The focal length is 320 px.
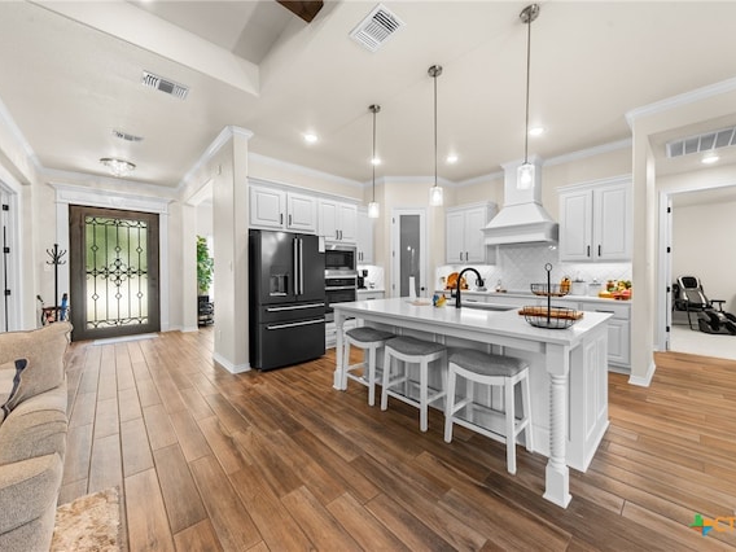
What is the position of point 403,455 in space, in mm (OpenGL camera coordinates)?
(248, -1209, -2116)

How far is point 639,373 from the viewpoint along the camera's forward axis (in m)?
3.21

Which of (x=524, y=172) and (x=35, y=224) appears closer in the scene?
(x=524, y=172)

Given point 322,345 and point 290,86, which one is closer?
point 290,86

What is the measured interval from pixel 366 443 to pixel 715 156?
547 cm

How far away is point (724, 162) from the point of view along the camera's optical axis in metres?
4.00

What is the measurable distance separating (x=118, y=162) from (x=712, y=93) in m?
7.27

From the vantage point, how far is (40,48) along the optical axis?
2566 mm

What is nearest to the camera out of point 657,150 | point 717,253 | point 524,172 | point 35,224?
point 524,172

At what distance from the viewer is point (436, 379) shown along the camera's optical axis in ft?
8.92

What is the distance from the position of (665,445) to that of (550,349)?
1.44m

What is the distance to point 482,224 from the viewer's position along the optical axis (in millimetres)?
5256

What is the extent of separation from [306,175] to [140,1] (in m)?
3.09

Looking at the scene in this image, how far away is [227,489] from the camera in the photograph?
1.88 m

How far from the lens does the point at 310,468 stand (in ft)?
6.64

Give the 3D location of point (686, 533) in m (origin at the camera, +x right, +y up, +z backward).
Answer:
(1.52, -1.23, -1.42)

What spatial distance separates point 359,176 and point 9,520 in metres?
5.48

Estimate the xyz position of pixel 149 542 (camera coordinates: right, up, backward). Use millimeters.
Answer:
(-1013, -1243, -1540)

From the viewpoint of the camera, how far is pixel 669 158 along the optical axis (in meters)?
3.81

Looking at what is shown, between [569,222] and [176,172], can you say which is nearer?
[569,222]

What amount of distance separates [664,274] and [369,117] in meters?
4.83

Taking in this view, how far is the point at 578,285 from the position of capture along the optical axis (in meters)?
4.47

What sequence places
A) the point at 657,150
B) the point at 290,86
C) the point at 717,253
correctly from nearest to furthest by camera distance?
the point at 290,86
the point at 657,150
the point at 717,253
